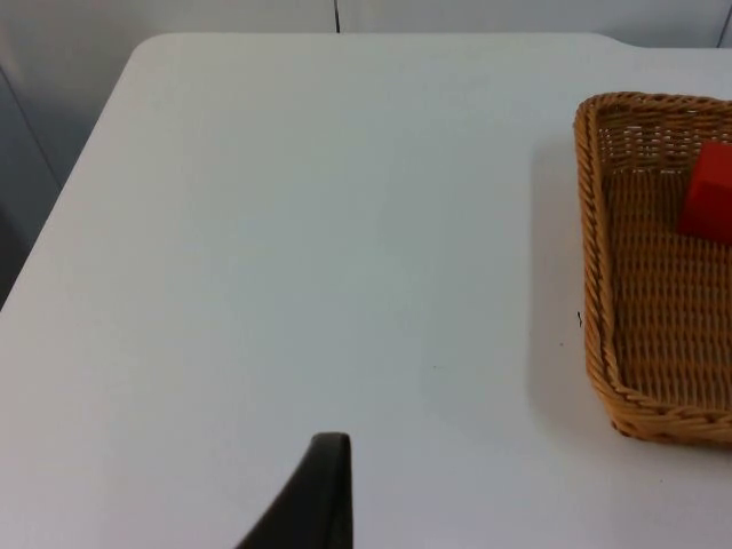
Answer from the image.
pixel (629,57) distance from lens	70.0cm
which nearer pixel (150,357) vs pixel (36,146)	pixel (150,357)
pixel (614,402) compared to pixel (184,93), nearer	pixel (614,402)
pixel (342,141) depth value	63.6cm
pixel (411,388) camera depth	46.0cm
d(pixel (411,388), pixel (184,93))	41.1cm
